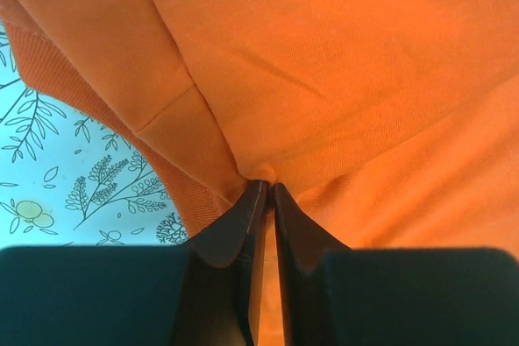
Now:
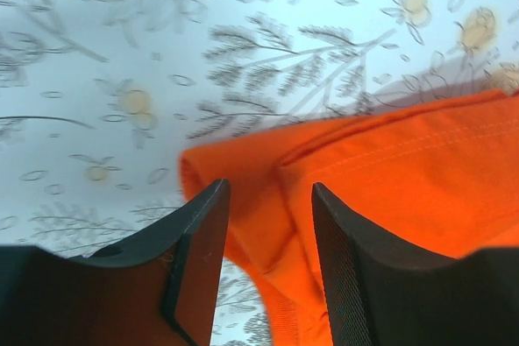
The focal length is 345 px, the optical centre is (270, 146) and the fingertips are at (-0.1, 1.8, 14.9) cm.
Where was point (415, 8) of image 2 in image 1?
out of view
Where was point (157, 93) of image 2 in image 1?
out of view
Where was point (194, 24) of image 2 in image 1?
out of view
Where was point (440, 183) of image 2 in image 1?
out of view
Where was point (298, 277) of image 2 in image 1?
[204, 141]
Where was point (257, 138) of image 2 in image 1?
out of view
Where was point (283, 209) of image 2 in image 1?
[156, 21]
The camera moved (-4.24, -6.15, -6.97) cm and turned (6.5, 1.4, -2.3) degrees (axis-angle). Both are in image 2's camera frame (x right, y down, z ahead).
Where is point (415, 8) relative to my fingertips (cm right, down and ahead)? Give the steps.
Same point in image 1: out of view, so can't triangulate
Depth by eye ~ 16.0 cm
Right of the camera = (x - centre x) * depth / focal length = (415 - 270) * 16.0 / 345 = 6.7 cm
Down from the camera = (y - centre y) * depth / focal length = (8 - 146) * 16.0 / 345 = -6.4 cm
Offset = (right, down, depth) - fingertips = (6.7, -6.4, 16.0) - (-0.1, 1.8, 14.9) = (6.8, -8.2, 1.1) cm
Would closing now pinch that exact spot? no
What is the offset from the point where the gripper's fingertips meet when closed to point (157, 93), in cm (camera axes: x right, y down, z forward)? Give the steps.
Same point in image 1: out of view, so can't triangulate
Depth by eye ~ 15.9 cm
Right of the camera = (x - centre x) * depth / focal length = (157 - 270) * 15.9 / 345 = -5.2 cm
Down from the camera = (y - centre y) * depth / focal length = (93 - 146) * 15.9 / 345 = -2.4 cm
Offset = (right, down, depth) - fingertips = (-5.2, -2.4, 15.9) - (-0.1, 1.8, 14.9) = (-5.1, -4.2, 1.0) cm
Would closing now pinch that exact spot? no
